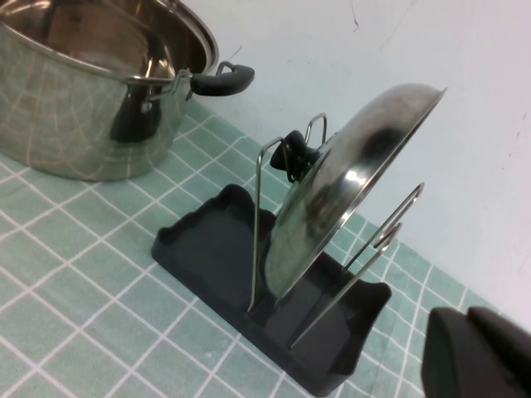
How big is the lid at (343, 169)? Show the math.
Physical size ~ 17.2 cm
Edges: (264, 272), (411, 83)
Size in pixels = sqrt((411 - 264)**2 + (272 - 83)**2) = 239 px
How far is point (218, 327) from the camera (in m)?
0.418
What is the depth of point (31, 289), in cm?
37.1
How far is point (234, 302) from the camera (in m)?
0.446
